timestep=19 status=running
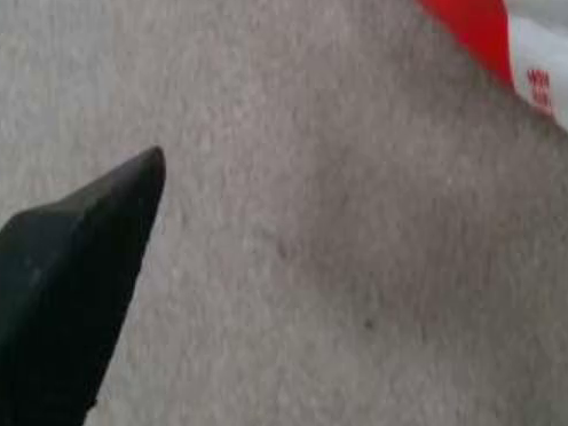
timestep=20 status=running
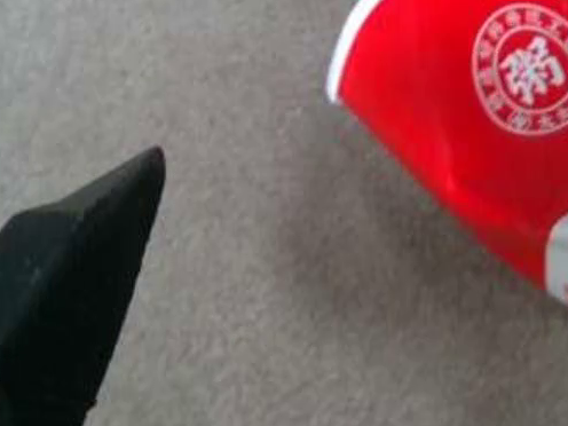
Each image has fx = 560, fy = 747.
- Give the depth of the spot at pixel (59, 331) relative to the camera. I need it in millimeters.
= 89
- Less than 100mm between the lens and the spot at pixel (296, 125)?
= no
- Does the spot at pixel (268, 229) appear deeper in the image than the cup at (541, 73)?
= yes
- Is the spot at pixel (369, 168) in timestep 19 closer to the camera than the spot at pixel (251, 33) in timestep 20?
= yes
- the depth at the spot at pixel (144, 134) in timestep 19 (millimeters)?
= 246
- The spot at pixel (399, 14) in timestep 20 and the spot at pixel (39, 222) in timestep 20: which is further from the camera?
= spot at pixel (399, 14) in timestep 20
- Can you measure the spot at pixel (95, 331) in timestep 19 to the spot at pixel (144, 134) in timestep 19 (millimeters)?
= 153
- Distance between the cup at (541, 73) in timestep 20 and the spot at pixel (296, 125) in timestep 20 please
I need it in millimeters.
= 104
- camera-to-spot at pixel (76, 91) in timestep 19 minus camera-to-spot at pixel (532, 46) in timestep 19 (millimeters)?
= 103
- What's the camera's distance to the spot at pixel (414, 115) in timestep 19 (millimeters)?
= 207
